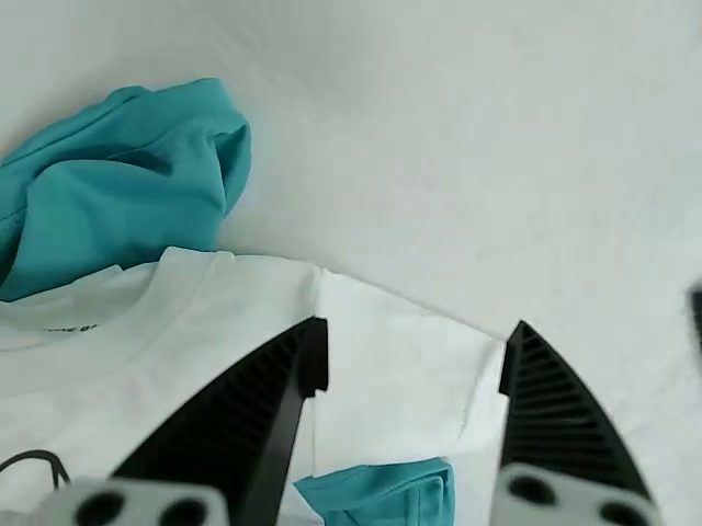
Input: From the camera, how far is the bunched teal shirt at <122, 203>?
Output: It's roughly 214 mm from the lens.
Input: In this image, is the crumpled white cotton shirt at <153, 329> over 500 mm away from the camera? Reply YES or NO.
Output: NO
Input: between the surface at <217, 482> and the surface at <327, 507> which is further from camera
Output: That would be the surface at <327, 507>.
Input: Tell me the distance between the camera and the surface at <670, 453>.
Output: Around 237 mm.
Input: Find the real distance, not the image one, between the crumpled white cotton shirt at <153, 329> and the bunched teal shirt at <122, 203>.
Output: I'd say 58 mm.
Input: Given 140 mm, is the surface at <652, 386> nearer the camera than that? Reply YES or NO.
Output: NO
